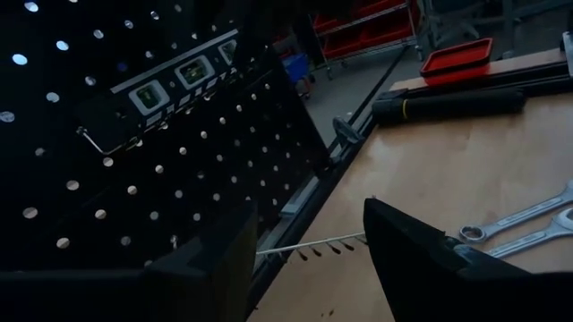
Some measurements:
Q1. Describe the wrenches's position with the gripper's fingertips as the reference point: three values x, y, z in millimetres, camera axes x right, y down, z forward.
A1. (212, 37, 170)

Q2. In millimetres, how far is the bar from the fingertips along x, y and z, given camera axes x right, y down, z forward? Positive values mean it lies in that axis's positive direction from the fingertips.
A2. (-127, -88, 158)

